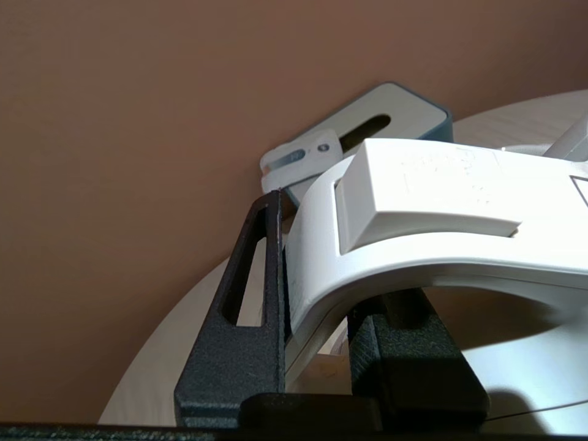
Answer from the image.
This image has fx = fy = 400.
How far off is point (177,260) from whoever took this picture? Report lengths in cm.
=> About 48.5 cm from the camera.
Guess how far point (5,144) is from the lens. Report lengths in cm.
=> About 33.2 cm from the camera.
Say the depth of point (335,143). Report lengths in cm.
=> About 42.7 cm.
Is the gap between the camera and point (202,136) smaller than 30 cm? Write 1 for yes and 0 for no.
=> 0
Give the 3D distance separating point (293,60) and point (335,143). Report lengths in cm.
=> Around 9.5 cm.
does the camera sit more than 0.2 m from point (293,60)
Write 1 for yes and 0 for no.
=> 1
